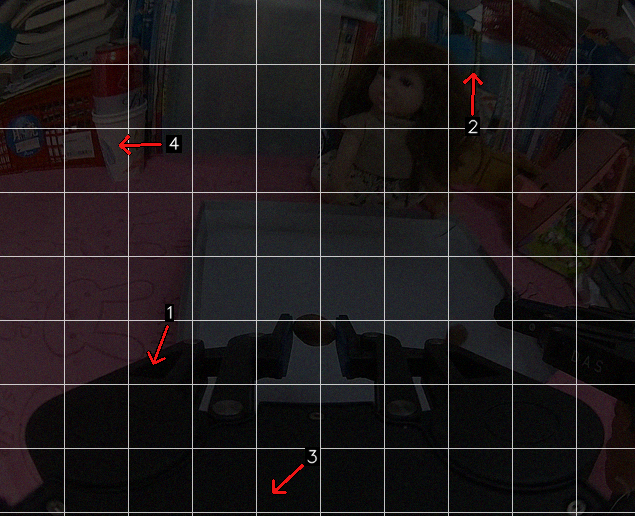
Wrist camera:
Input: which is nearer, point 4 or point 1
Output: point 1
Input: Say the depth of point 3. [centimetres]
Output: around 3.7 centimeters
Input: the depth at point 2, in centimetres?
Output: around 42.3 centimeters
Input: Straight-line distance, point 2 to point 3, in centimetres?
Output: around 61.3 centimeters
